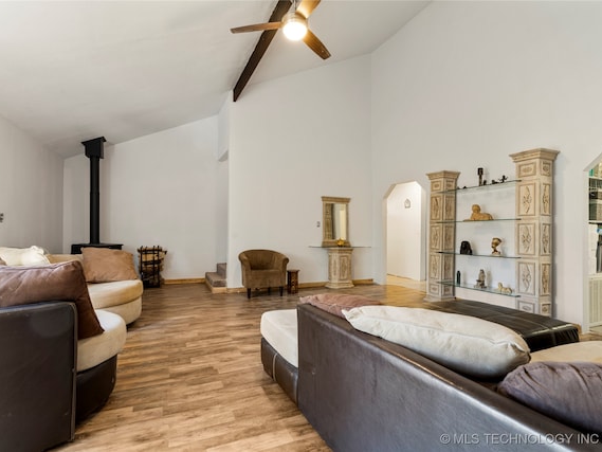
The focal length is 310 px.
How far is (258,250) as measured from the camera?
567 cm

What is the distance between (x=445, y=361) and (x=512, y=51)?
15.7 feet

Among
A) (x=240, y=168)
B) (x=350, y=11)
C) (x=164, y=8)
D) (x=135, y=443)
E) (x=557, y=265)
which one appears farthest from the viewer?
(x=240, y=168)

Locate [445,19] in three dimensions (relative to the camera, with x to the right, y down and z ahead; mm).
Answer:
(2366, -3378, 5077)

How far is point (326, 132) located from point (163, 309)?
4519mm

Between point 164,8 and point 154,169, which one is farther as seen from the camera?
point 154,169

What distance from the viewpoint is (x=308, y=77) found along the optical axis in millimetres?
6227

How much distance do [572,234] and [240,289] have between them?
15.9ft

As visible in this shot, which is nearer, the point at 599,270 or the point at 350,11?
the point at 599,270

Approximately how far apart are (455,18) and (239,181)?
14.5ft

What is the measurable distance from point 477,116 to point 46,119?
20.4 feet

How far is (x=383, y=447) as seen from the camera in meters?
1.10

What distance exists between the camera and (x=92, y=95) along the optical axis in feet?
12.9

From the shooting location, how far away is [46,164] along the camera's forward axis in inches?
205

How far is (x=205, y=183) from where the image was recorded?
22.0 ft

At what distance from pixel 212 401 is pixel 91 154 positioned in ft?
17.8

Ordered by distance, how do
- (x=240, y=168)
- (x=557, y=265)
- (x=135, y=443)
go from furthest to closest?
(x=240, y=168)
(x=557, y=265)
(x=135, y=443)

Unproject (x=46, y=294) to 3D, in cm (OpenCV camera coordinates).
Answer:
(-129, 35, 153)

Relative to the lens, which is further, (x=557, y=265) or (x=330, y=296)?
(x=557, y=265)

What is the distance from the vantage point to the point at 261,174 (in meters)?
5.86

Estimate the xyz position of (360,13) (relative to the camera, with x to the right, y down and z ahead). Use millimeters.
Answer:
(923, -3336, 4837)

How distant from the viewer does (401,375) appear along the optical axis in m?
1.02

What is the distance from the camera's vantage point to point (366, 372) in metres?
1.19
